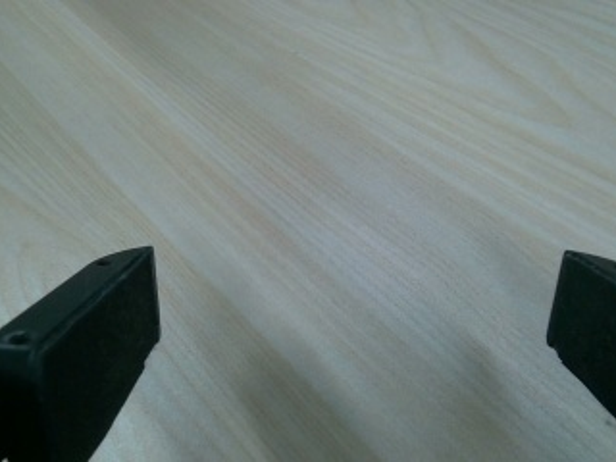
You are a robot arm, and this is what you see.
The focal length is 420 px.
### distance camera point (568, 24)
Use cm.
about 17.7 cm

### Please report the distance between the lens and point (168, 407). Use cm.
about 11.7 cm

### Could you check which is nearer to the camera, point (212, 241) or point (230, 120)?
point (212, 241)

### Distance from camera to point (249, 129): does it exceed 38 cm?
no

